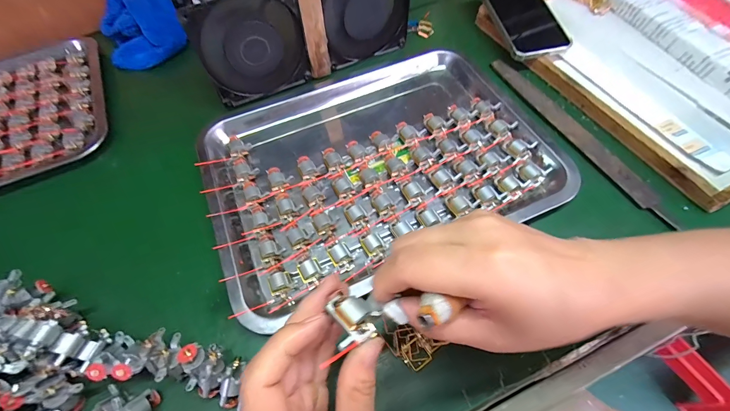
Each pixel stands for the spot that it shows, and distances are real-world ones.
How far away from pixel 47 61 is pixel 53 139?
0.541 feet

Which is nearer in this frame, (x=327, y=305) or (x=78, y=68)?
(x=327, y=305)

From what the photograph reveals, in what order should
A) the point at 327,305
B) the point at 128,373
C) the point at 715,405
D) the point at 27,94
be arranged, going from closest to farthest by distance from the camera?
1. the point at 327,305
2. the point at 128,373
3. the point at 27,94
4. the point at 715,405

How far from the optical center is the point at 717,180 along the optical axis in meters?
0.325

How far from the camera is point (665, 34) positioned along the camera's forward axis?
42.2 cm

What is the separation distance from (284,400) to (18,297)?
26.5 centimetres

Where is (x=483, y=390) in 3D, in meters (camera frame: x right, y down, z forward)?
(0.090, 0.140, 0.239)

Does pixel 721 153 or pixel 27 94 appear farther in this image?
pixel 27 94

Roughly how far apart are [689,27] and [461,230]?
521 mm

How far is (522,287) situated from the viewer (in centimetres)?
13.1

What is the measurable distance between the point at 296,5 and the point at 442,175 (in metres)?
0.243

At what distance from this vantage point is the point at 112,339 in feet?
0.810

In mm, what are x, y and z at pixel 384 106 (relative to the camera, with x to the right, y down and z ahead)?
(30, -147, 467)

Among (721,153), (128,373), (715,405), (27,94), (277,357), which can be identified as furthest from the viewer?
(715,405)

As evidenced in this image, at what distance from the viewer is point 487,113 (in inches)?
14.45

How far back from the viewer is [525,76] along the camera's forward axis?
0.411 m

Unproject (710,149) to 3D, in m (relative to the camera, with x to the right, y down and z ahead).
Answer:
(0.370, -0.060, 0.339)

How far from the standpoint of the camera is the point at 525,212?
0.965 ft

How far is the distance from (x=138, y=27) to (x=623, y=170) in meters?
0.660

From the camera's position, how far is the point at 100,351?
24.1cm

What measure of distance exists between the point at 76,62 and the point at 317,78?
351 millimetres

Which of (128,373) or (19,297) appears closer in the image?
(128,373)

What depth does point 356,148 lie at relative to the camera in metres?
0.344
